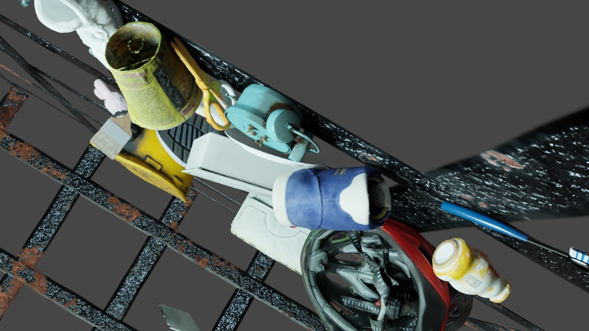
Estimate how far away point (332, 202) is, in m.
0.70
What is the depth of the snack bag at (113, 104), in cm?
80.2
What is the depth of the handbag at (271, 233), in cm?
123.4
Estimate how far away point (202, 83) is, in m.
0.67
